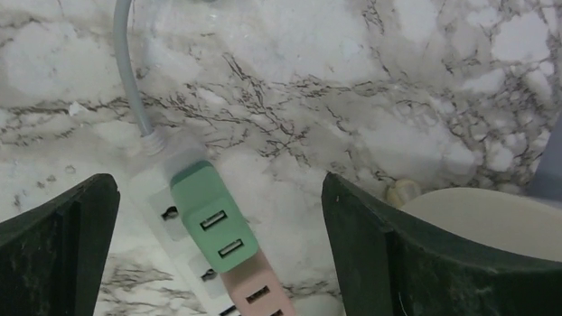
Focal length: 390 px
**Question:** If this photo were printed on thin paper and held up to a light, would the white power strip look to the left or right of the pink plug at (252, 283) when seen from the back? Return JSON.
**Answer:** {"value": "right"}

**Question:** To shift a zoomed-in viewing window from the pink plug at (252, 283) over to the white power strip, would the window move left or right? Return JSON.
**Answer:** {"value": "left"}

**Question:** If you pan a magnifier upward starting at the photo's bottom edge, which of the green plug at (217, 227) or the pink plug at (252, 283) does it pass over first? Return JSON.
**Answer:** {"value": "the pink plug"}

